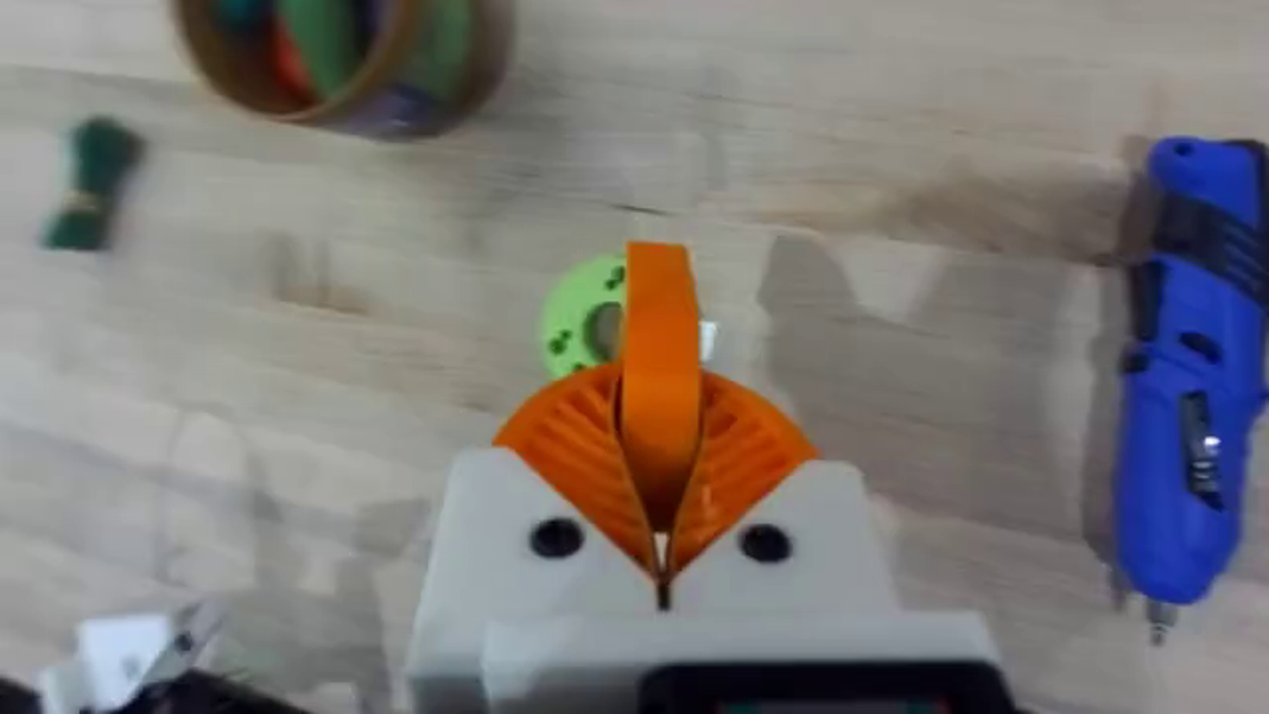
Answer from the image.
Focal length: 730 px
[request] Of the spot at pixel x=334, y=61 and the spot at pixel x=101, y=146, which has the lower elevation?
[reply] the spot at pixel x=101, y=146
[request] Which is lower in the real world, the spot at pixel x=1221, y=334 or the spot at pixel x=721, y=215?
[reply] the spot at pixel x=721, y=215
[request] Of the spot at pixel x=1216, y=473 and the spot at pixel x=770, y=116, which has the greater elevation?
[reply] the spot at pixel x=1216, y=473
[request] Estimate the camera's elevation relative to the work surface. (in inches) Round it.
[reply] 16 inches
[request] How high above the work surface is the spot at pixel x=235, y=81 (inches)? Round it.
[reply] 4 inches
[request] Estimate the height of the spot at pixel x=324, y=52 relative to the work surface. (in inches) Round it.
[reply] 3 inches
